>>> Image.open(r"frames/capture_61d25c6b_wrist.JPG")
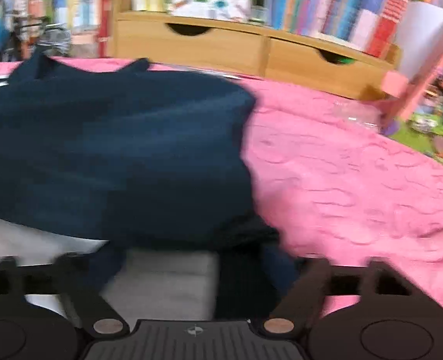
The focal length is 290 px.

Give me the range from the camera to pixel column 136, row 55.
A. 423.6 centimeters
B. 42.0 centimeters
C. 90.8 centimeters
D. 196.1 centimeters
B
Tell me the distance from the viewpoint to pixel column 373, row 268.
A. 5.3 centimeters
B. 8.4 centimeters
B
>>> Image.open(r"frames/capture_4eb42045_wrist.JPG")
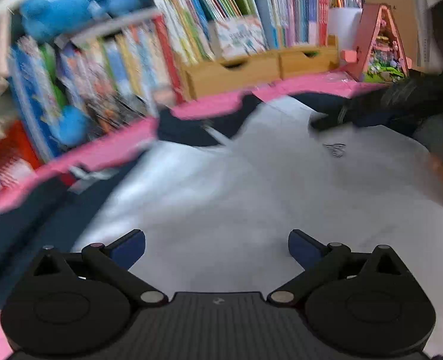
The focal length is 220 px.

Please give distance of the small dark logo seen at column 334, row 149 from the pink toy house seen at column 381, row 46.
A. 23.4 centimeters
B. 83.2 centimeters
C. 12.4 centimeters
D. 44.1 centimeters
D
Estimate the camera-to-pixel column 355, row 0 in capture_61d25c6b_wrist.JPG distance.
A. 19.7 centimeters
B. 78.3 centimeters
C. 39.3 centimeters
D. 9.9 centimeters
C
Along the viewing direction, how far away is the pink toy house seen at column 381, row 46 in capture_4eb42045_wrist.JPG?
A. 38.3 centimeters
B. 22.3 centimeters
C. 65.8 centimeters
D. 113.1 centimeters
A
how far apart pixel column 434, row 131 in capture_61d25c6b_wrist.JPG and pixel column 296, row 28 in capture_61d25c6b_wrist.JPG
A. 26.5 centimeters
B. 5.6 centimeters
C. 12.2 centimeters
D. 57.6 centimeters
A
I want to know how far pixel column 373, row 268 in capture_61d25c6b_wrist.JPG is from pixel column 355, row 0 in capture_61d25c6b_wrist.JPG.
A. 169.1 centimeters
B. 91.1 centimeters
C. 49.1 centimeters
C
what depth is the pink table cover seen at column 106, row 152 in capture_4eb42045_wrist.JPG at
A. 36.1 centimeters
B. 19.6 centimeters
A
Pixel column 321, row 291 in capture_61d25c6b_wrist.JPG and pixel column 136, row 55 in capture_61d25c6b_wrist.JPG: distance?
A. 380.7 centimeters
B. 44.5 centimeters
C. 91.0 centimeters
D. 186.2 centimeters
B
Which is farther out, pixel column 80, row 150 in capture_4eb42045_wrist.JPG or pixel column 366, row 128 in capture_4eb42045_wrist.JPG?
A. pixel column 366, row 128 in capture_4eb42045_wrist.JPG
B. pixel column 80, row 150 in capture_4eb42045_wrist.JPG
B
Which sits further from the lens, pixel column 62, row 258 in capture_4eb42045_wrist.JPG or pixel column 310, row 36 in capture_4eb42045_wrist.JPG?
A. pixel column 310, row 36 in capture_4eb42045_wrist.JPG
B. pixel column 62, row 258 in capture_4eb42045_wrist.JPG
A
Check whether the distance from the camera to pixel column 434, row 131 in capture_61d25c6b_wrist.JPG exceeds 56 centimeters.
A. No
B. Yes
A
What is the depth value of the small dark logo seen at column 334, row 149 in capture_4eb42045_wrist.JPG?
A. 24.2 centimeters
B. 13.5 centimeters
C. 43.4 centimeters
A
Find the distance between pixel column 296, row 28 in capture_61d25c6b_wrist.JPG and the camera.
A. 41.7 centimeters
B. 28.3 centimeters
A
